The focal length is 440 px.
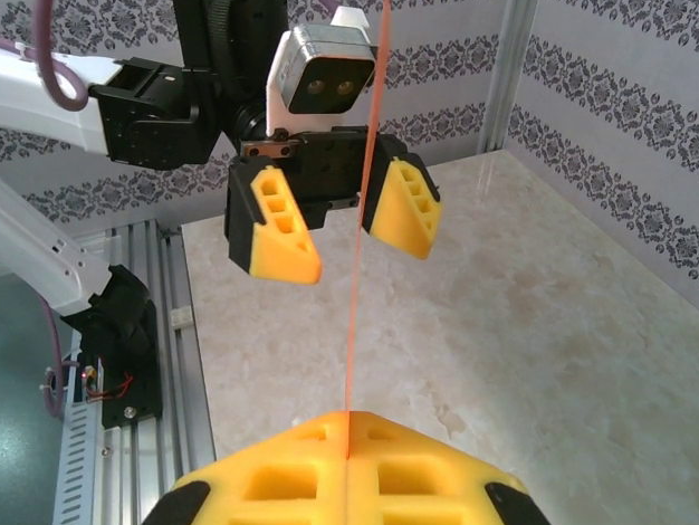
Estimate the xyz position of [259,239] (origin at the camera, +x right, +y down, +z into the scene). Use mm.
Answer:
(-41, -10, 201)

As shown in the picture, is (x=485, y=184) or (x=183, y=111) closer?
(x=183, y=111)

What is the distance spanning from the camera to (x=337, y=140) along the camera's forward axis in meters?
0.254

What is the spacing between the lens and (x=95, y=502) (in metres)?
0.469

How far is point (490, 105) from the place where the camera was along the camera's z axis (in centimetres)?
92.0

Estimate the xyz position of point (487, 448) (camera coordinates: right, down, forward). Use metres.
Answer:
(0.160, 0.216, 0.506)

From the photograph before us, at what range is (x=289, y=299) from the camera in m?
0.673

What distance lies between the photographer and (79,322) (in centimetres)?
50.3

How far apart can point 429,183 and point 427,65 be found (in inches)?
25.13

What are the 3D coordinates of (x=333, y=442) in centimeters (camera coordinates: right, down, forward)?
(-0.3, 3.1, 7.5)

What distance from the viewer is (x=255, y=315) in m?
0.653

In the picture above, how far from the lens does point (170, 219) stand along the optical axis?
2.730 ft

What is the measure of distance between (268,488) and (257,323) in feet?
1.924

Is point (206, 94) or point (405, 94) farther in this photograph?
point (405, 94)

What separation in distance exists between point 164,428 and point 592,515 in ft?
1.618

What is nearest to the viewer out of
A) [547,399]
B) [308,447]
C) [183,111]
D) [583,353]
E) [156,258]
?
[308,447]

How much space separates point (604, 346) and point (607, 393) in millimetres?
75

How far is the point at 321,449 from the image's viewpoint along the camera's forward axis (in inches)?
2.88

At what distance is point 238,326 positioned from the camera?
63.8cm

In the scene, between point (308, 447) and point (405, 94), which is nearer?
point (308, 447)

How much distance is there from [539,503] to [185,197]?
72.7 centimetres

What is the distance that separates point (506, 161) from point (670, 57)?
1.196 feet

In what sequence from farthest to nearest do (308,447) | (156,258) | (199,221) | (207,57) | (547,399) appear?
1. (199,221)
2. (156,258)
3. (547,399)
4. (207,57)
5. (308,447)
